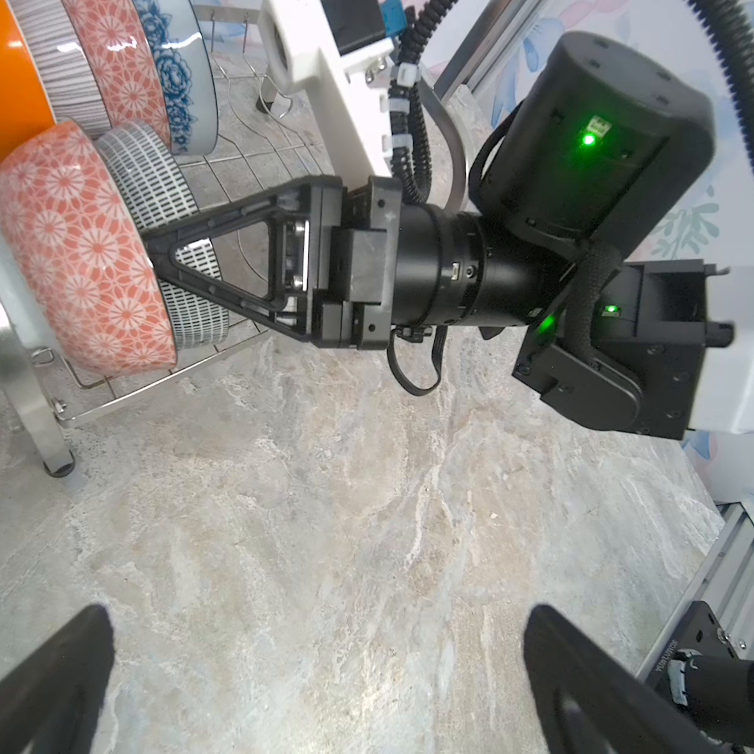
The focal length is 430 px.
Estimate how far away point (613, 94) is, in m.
0.148
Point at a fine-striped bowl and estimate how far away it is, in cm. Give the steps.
Pixel: (59, 60)
Opposite edges: (36, 68), (82, 49)
Span in the image = √((82 − 36)² + (68 − 49)²) = 50 px
Real span ≈ 2.4 cm
Distance from the camera = focal length × real span / span in the image = 430 × 2.4 / 50 = 20.6 cm
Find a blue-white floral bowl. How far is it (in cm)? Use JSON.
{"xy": [185, 87], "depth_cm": 25.1}
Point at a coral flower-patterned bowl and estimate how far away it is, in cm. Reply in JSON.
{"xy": [78, 252], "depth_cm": 16.7}
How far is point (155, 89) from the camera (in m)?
0.237
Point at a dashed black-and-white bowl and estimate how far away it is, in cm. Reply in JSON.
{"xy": [156, 177], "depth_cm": 18.6}
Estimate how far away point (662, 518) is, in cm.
50.9
